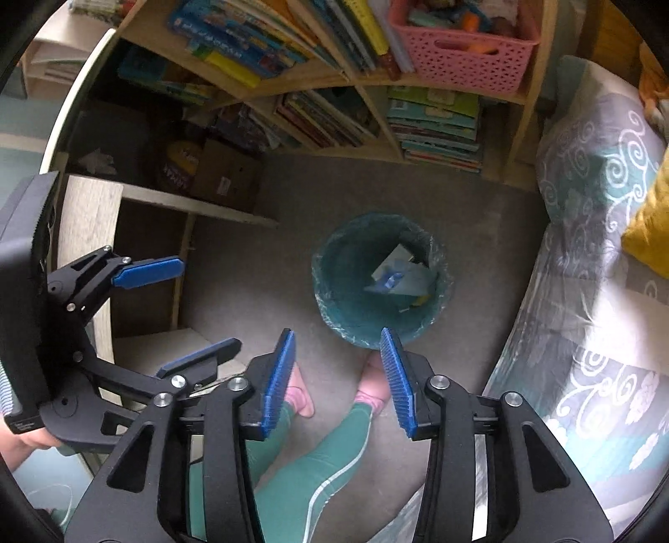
Say the depth of the surface at x=538, y=389. I need it in centimeters. Number only.

23.4

How far from the camera would you say the surface at x=320, y=475 is (centimeters)? Number only.

32.3

Checking: how far is the surface at x=289, y=357 from my camera right now (centimeters)? Number only.

10.5

What's the distance from my viewpoint to the surface at x=205, y=173 (centimeters)? Number only.

67.0

Work out how far the surface at x=311, y=237 is from the surface at x=205, y=173. I need it in centimeters. Number only.

39.8

